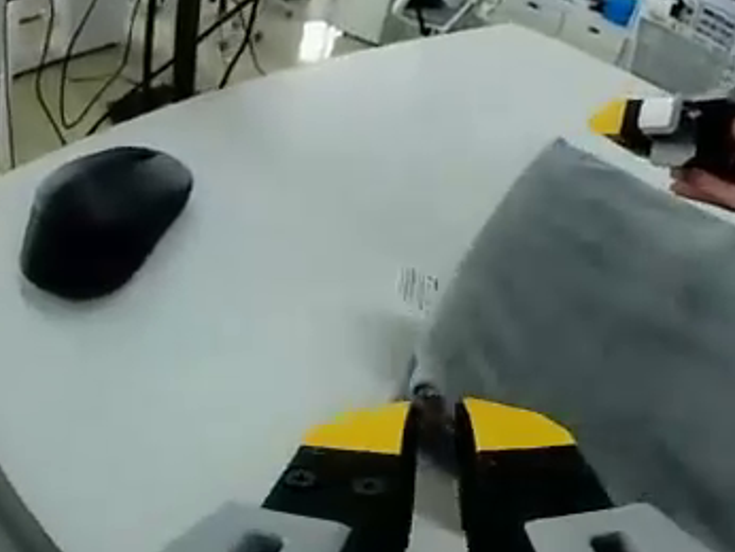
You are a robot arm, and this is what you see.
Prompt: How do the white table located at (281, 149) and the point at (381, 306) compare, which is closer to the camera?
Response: point at (381, 306)

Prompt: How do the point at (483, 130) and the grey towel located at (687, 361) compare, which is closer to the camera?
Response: grey towel located at (687, 361)

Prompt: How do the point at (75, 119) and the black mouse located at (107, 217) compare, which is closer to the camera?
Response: black mouse located at (107, 217)

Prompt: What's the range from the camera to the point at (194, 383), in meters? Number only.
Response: 0.155

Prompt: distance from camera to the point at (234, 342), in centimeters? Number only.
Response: 17.2

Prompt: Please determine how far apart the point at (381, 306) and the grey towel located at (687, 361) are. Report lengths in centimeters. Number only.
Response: 16.9

